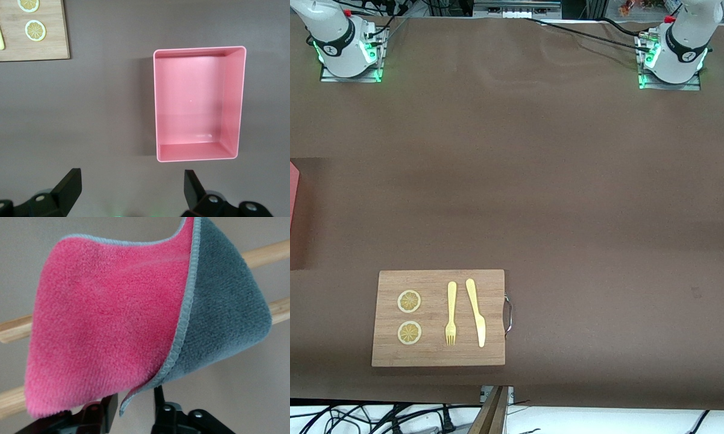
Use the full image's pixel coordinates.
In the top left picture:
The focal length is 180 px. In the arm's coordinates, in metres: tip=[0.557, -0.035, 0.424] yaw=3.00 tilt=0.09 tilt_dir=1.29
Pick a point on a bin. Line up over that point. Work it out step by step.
Bin: pixel (238, 100)
Going straight down, the gripper lands at: (143, 101)
Gap right in the picture ~ 0.272 m
Gap up in the picture ~ 0.013 m
Picture right, in the arm's axes = (cos(yaw), sin(yaw)) = (cos(3.00), sin(3.00)) = (-0.990, 0.141)
Picture up, in the arm's axes = (-sin(yaw), cos(yaw)) = (-0.141, -0.990)
Move = gap right * picture right + gap up * picture up = 0.272 * (-0.990, 0.141) + 0.013 * (-0.141, -0.990) = (-0.271, 0.025) m
Target = tip + move = (0.557, -0.035) + (-0.271, 0.025) = (0.286, -0.010) m
Distance to move = sqrt((-0.271)**2 + 0.025**2) = 0.272 m
Lined up before moving (within 0.02 m)? 0.272 >= 0.02, so no
